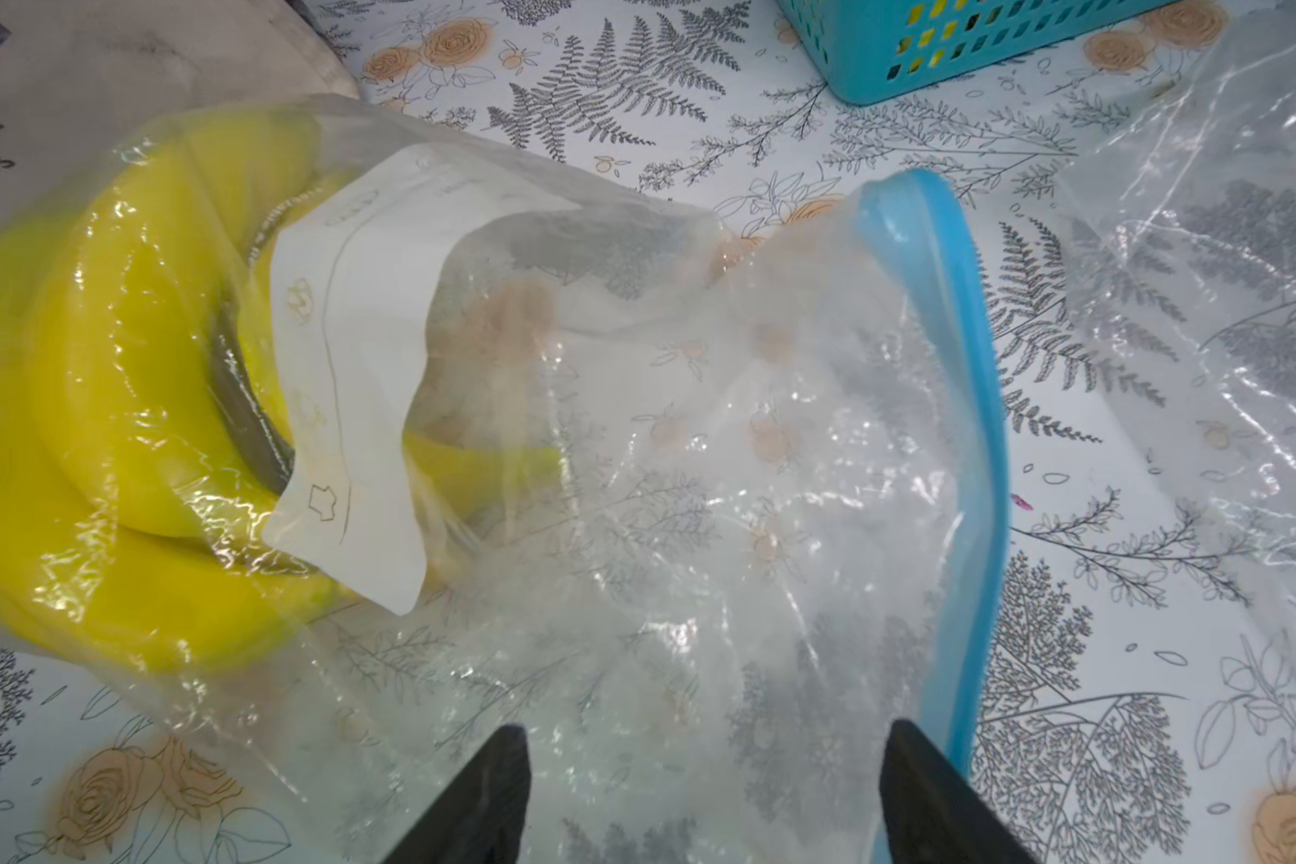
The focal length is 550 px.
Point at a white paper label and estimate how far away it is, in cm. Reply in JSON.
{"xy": [358, 258], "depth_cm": 14.3}
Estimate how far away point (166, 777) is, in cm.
18.4
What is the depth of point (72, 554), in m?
0.146
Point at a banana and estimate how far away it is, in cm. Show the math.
Pixel: (146, 271)
Edge pixels: (136, 529), (185, 117)
Apparent span = √((185 - 136)² + (529 - 117)²) = 415 px
Real span ≈ 11.2 cm
Distance = focal length · real span / apparent span = 550 · 11.2 / 415 = 14.8 cm
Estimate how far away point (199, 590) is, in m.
0.157
